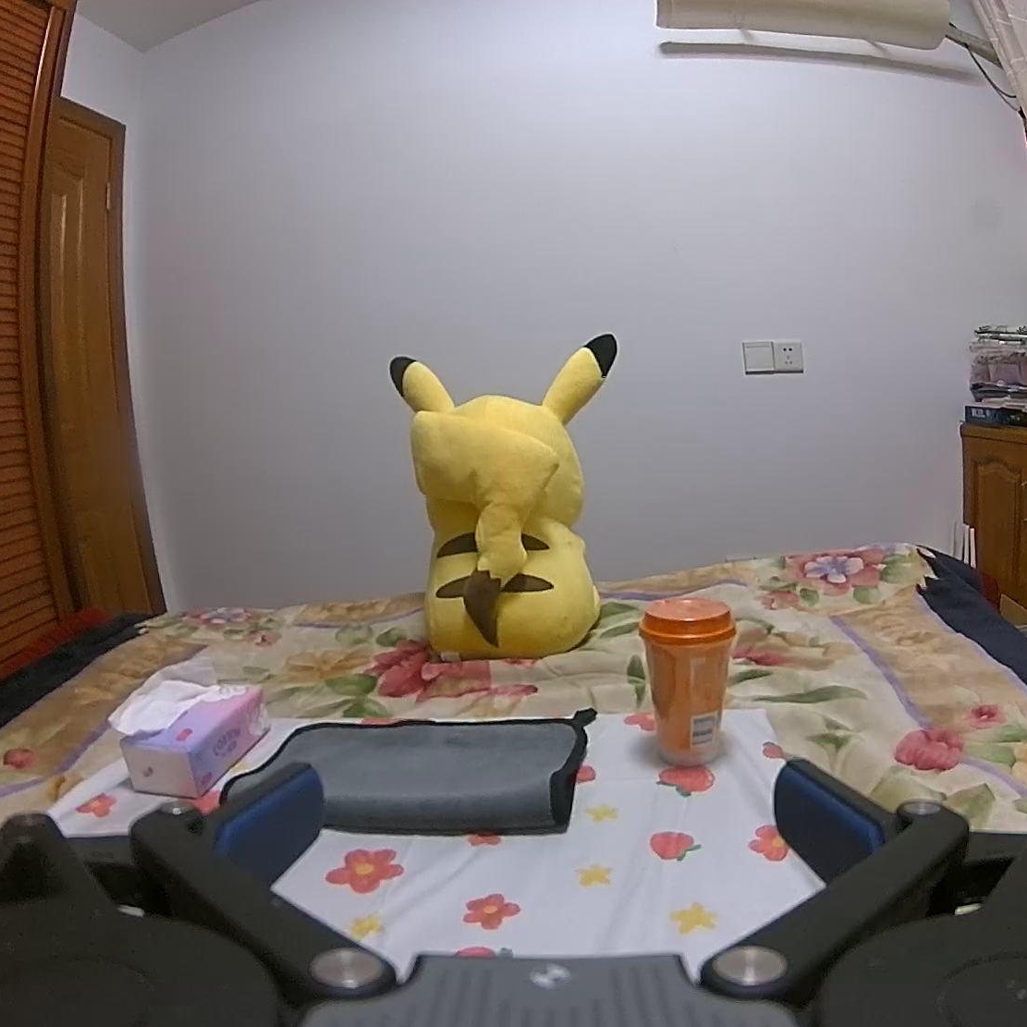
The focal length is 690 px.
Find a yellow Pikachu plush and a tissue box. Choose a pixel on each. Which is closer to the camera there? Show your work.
Yellow Pikachu plush: pixel (510, 590), depth ~ 87.0 cm
Tissue box: pixel (177, 761), depth ~ 54.4 cm
Comparison: 54.4 < 87.0
Closer: tissue box
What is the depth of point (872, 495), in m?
1.790
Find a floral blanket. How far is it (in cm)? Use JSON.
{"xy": [864, 686], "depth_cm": 70.2}
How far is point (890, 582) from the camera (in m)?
1.001
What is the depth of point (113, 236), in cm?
160.7
